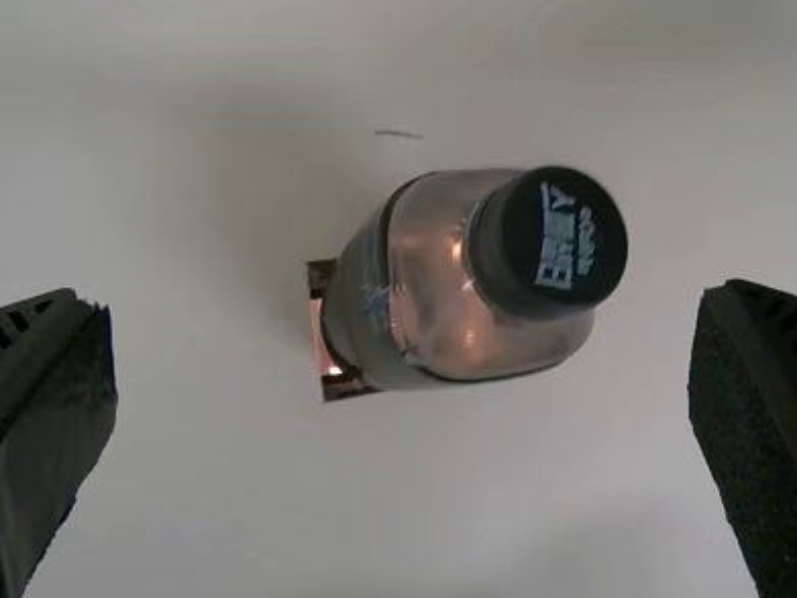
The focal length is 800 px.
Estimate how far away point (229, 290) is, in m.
0.331
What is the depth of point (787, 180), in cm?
45.4
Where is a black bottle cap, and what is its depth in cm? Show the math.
Location: (549, 241)
Edge pixels: (469, 242), (626, 242)
Size in the image = 626 - 469 = 157 px
Actual size ≈ 4.1 cm
Depth = focal length * actual size / size in the image = 800 * 4.1 / 157 = 20.9 cm
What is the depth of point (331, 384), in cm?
33.8
